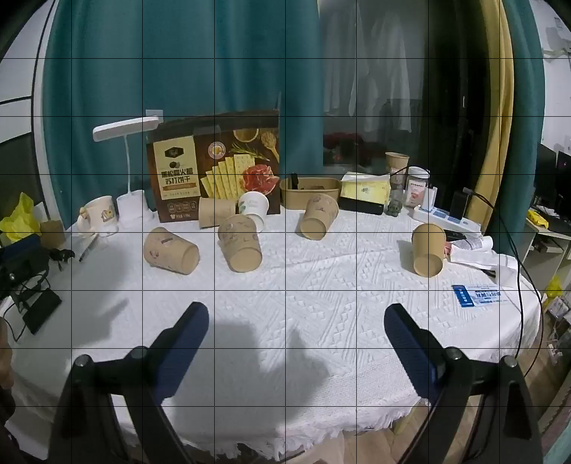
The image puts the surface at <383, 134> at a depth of 46.1 inches.
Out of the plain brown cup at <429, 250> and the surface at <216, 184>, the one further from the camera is the surface at <216, 184>.
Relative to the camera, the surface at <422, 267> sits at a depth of 13.1 inches.
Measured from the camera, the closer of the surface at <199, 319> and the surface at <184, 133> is the surface at <199, 319>.
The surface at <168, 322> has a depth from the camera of 10.8 inches.
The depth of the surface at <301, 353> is 9.4 inches.
